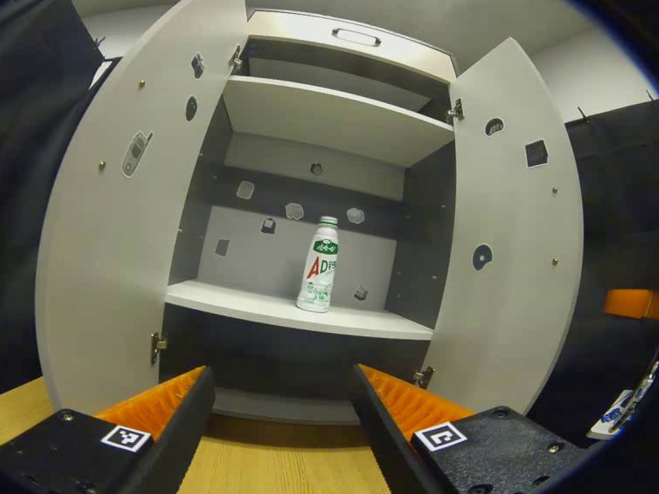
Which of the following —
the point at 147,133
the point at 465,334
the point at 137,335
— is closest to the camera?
the point at 147,133

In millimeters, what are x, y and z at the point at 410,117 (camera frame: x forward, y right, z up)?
(478, 171, 285)

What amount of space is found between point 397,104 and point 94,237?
0.753m

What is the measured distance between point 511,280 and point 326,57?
0.610m

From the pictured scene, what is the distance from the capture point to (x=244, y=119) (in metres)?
0.561

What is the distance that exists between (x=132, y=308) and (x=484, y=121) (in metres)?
0.646

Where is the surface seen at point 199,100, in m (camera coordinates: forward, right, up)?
(0.329, -0.185, 0.254)

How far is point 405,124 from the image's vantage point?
0.505 m

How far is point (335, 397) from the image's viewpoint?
497 millimetres

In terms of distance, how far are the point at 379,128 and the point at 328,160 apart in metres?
0.193

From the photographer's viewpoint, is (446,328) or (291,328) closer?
(446,328)

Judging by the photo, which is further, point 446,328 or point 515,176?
point 446,328

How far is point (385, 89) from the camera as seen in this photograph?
593 mm

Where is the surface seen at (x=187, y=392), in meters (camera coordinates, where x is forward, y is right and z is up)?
(0.103, -0.064, -0.081)

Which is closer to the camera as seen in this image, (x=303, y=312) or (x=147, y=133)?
(x=147, y=133)

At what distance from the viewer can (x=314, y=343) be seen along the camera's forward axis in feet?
2.100

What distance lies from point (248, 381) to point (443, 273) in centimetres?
45.2

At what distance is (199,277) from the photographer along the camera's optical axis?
624 mm

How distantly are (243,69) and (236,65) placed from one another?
7.2 centimetres

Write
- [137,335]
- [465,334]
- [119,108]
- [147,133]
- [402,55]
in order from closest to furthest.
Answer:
[119,108]
[147,133]
[137,335]
[465,334]
[402,55]

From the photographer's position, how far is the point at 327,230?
52.9cm

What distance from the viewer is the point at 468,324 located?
0.377 m

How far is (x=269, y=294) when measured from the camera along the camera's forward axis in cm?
63.4
